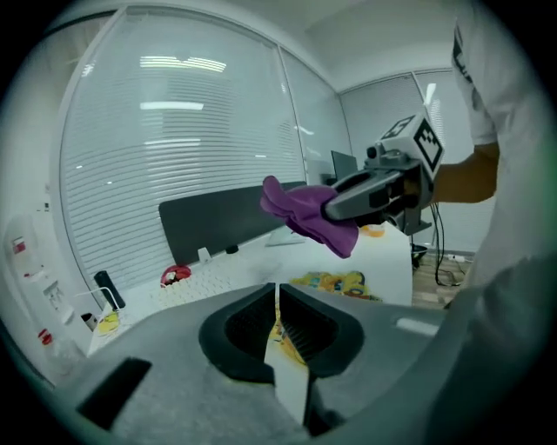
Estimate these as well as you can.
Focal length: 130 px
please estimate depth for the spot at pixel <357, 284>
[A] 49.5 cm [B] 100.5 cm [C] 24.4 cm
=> C
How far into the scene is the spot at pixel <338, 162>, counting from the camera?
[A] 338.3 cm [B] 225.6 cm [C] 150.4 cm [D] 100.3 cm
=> D
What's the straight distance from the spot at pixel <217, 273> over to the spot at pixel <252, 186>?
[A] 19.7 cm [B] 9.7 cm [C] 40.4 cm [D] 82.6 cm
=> C
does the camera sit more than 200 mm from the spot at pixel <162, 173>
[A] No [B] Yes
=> B
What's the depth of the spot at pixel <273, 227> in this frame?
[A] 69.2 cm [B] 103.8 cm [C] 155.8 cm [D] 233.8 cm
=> A
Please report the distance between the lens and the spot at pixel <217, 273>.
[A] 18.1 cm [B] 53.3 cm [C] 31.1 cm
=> C
